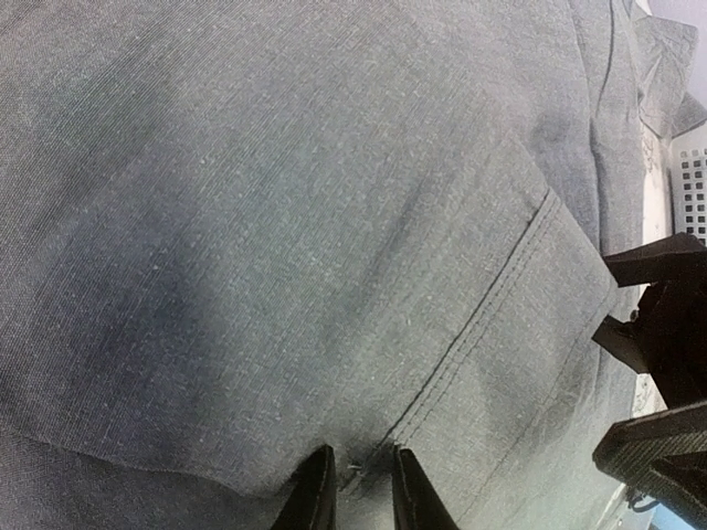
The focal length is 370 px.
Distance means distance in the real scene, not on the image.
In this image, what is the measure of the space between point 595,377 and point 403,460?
0.157 metres

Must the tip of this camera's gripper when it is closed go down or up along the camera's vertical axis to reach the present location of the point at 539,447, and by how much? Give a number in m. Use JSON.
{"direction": "down", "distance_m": 0.031}

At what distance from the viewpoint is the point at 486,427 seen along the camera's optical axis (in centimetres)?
12.0

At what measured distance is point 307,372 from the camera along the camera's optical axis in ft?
0.284

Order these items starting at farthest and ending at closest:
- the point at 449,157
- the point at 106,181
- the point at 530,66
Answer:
the point at 530,66, the point at 449,157, the point at 106,181

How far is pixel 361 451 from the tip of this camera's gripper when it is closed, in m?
0.005

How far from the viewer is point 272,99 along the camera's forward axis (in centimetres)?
7.8

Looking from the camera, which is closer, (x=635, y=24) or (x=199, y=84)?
(x=199, y=84)

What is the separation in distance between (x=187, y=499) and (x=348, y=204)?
8.3cm

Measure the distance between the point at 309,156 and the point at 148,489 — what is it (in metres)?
0.088

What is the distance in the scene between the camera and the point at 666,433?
0.199 feet

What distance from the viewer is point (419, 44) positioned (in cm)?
9.9

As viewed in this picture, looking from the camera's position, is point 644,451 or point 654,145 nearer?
point 644,451

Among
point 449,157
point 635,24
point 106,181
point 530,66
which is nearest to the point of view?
point 106,181

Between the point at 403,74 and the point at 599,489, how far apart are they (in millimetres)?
318

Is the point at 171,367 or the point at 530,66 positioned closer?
the point at 171,367

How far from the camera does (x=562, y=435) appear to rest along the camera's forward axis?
16.5 cm

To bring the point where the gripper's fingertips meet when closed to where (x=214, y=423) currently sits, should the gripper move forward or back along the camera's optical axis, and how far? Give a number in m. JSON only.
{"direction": "back", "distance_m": 0.018}

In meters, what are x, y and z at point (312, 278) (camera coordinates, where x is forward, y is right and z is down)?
(0.086, -0.011, 0.001)

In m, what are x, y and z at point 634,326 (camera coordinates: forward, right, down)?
(0.135, 0.123, 0.024)

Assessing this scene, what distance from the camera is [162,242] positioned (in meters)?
0.068

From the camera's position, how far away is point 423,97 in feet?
0.326

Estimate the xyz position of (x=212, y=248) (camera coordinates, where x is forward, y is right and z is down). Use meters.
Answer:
(0.074, -0.031, -0.005)

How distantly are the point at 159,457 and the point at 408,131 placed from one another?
10.3 centimetres

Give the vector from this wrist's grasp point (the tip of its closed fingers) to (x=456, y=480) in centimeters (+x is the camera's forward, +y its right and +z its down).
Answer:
(2.3, 3.3, 2.1)

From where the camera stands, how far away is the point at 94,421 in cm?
6.1
